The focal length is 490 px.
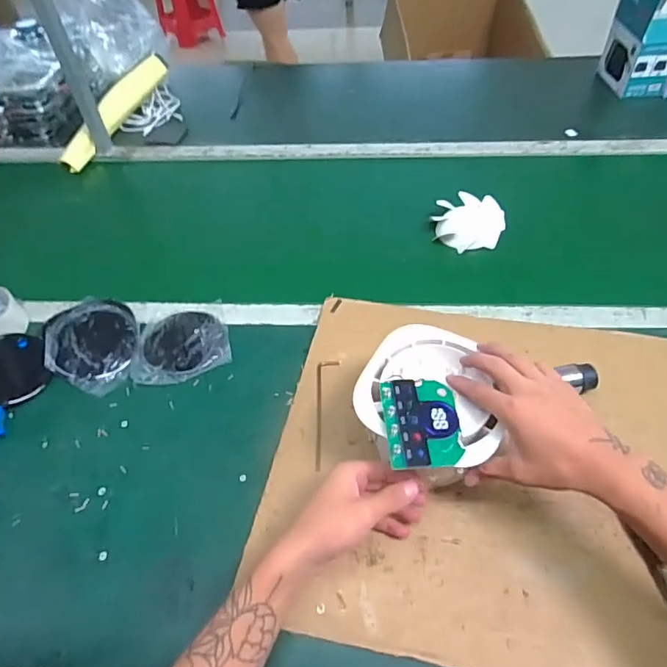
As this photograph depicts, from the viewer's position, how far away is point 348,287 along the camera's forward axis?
1.057 meters

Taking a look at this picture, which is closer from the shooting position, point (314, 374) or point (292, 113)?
point (314, 374)

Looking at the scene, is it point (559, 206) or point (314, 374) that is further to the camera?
point (559, 206)

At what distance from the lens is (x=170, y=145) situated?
101.3 centimetres

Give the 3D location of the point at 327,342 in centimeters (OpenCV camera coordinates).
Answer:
(-0.7, 1.0, 63.1)

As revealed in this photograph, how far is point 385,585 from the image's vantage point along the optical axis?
1.477 feet

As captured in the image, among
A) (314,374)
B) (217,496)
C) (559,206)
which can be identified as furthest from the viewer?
(559,206)

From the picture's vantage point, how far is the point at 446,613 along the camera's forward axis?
43.5cm

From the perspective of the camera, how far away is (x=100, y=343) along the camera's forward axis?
0.646 m

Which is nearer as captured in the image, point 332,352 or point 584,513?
point 584,513

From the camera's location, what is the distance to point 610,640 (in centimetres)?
41.9

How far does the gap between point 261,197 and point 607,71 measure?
0.804 metres

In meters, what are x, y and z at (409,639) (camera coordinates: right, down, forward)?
(0.065, 0.259, 0.426)

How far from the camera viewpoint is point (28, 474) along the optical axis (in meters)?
0.549

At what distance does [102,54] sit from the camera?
1.119m

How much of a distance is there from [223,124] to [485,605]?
3.330 feet

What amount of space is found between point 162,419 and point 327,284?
21.48 inches

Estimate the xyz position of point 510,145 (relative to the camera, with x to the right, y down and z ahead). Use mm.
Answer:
(343, -366, 930)

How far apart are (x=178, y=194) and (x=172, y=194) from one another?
0.055 feet

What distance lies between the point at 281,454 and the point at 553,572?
285 mm

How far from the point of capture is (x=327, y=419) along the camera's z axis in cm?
56.2

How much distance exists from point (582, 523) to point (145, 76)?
1.180m

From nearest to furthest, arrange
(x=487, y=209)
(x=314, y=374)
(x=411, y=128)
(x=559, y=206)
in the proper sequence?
1. (x=314, y=374)
2. (x=487, y=209)
3. (x=559, y=206)
4. (x=411, y=128)
